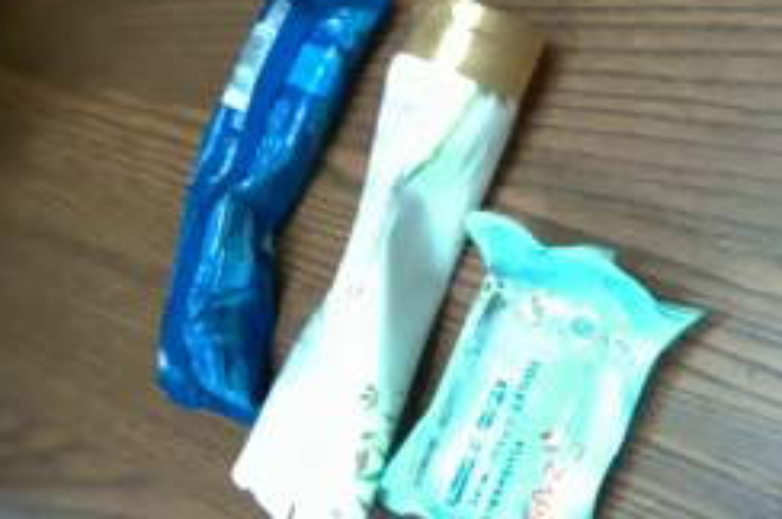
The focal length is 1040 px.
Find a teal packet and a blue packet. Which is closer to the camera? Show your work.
Teal packet: at (498, 469), depth ≈ 35.1 cm
Blue packet: at (322, 17), depth ≈ 41.4 cm
Comparison: 35.1 < 41.4
Answer: teal packet
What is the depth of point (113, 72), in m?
0.50
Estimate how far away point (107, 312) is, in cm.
48.9
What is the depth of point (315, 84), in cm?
41.0
